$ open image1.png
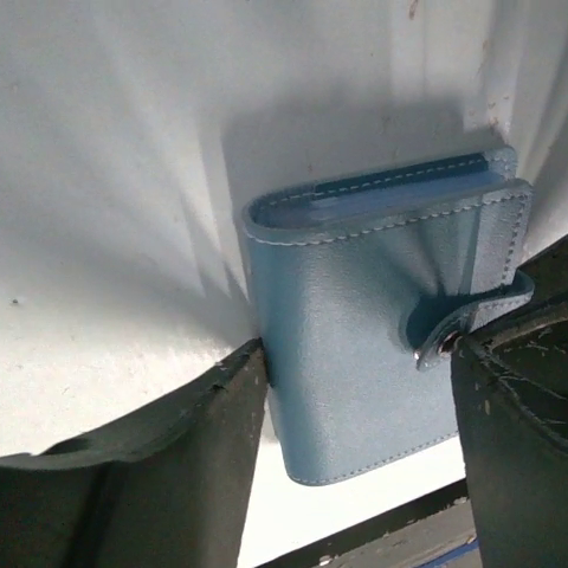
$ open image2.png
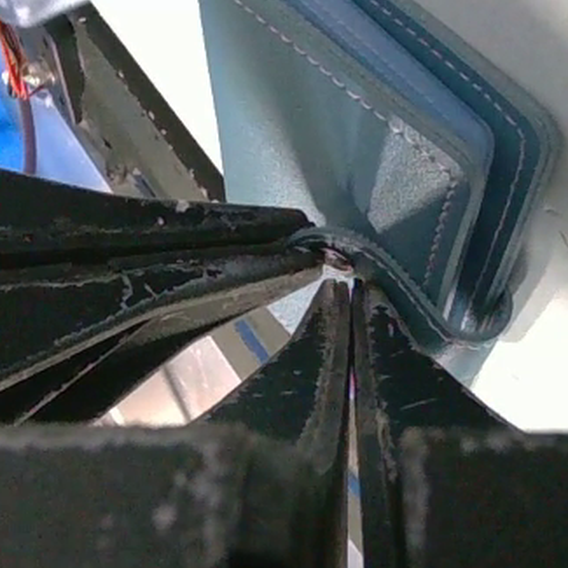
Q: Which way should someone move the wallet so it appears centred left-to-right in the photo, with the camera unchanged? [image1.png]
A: Left
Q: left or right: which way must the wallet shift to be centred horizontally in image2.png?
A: Left
